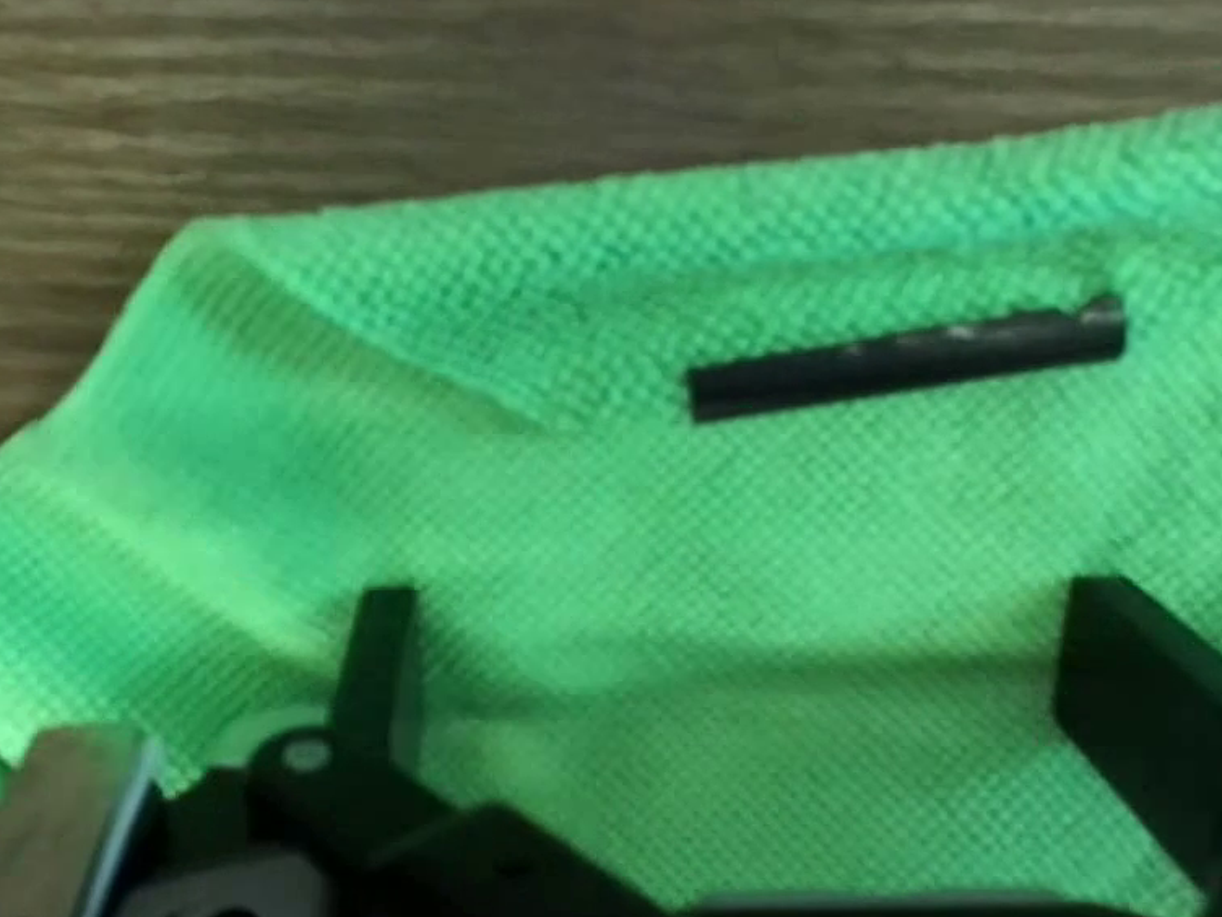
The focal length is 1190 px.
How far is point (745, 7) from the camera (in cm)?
13.9
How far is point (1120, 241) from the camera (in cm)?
14.4
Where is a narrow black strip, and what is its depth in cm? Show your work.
Position in the image: (905, 358)
Edges: (688, 401), (1128, 324)
Size in pixels = √((1128 − 688)² + (401 − 324)²) = 447 px
True size ≈ 5.4 cm
Depth = focal length × true size ÷ size in pixels = 1190 × 5.4 ÷ 447 = 14.4 cm
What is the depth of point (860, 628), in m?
0.156
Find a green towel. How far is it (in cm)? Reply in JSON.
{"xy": [707, 548], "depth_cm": 15.1}
